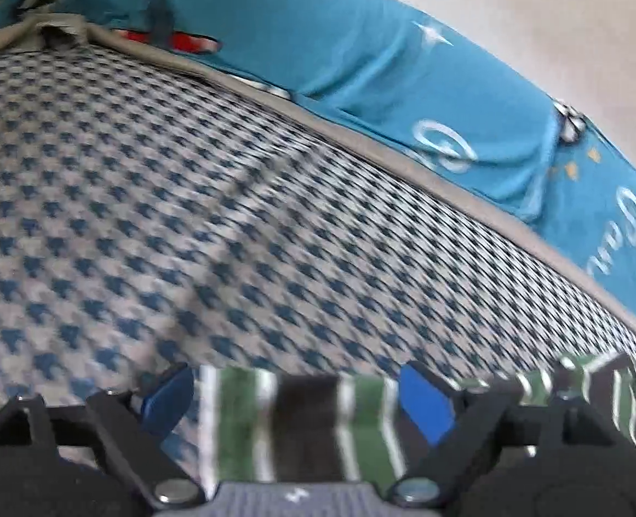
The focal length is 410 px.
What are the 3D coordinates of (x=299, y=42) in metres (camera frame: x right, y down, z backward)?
(-0.019, -0.248, -0.426)

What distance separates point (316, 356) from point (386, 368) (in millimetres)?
49

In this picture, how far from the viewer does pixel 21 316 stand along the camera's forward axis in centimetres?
17.0

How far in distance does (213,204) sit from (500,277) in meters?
0.284

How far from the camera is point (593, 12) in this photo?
400 mm

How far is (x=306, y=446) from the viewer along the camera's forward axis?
0.190 metres

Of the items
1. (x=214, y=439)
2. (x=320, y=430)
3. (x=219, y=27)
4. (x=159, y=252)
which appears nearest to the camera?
(x=214, y=439)

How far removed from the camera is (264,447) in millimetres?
180

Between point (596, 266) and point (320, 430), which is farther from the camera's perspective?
point (596, 266)

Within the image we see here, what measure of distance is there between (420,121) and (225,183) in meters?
0.258

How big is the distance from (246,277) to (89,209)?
4.53 inches

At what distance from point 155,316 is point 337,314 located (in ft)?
0.391

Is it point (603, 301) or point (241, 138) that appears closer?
point (241, 138)

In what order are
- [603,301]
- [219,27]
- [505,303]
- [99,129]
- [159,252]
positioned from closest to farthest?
[159,252] → [99,129] → [505,303] → [219,27] → [603,301]

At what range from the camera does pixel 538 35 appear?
0.443 meters

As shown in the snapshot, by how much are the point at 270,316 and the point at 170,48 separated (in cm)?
37.9

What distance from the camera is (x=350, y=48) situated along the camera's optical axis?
42.2 cm

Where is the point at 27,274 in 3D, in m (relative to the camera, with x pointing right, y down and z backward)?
(-0.161, 0.007, -0.187)

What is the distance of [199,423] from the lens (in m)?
0.179

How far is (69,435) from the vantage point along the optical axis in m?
0.076

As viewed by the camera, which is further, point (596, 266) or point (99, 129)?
point (596, 266)

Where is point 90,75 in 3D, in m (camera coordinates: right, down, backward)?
(-0.228, -0.189, -0.340)

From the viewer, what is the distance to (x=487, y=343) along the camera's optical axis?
1.023ft
